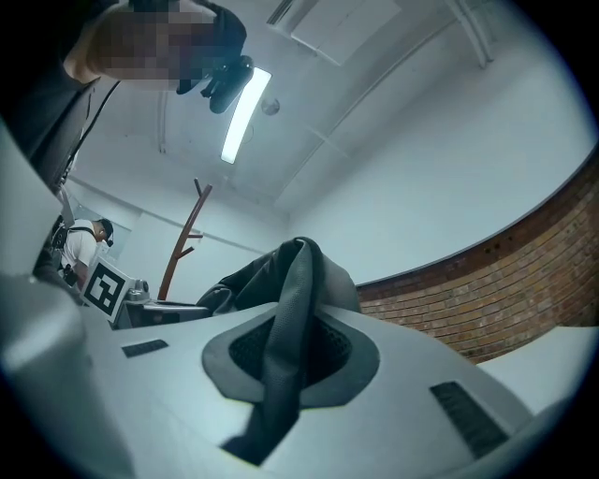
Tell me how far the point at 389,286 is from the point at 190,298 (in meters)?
2.284

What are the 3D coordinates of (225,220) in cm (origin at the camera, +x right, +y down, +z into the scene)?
(-118.8, -24.8, 223.3)

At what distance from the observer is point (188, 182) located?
2.064 meters

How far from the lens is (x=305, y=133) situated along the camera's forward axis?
1701 mm

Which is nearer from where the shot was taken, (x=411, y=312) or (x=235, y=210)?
(x=411, y=312)

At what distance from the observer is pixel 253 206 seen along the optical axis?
2614 millimetres

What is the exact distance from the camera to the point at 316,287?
3.79 inches

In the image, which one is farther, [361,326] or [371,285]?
[371,285]

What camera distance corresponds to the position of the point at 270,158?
6.742 ft

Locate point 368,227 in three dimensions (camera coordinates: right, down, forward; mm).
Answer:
(677, -69, 1243)

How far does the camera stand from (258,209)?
8.708 ft

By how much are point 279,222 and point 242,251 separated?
93.6 cm

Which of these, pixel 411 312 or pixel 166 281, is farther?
pixel 411 312

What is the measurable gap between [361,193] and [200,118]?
2.569 meters

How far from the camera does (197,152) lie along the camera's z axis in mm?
2051

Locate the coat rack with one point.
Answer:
(182, 245)

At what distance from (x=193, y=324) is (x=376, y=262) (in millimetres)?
1247

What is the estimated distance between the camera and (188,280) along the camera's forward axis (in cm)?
162.3
